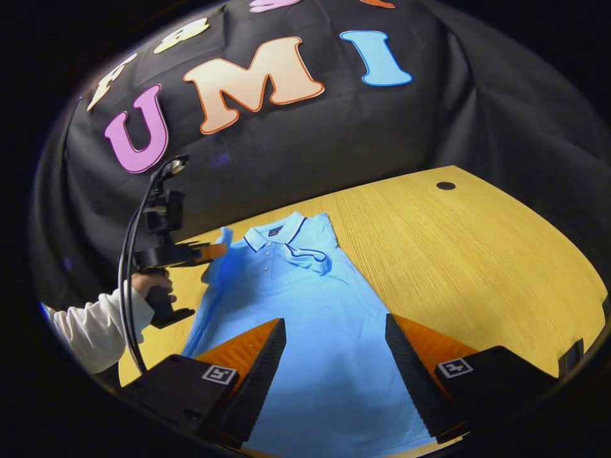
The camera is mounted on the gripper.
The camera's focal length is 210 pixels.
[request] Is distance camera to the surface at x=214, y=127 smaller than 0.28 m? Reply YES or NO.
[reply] NO
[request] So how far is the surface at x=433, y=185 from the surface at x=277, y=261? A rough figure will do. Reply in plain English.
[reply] The distance from the surface at x=433, y=185 to the surface at x=277, y=261 is 0.47 m.
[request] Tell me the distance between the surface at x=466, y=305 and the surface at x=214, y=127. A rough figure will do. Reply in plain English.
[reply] Going straight from the surface at x=466, y=305 to the surface at x=214, y=127 covers 0.70 m.
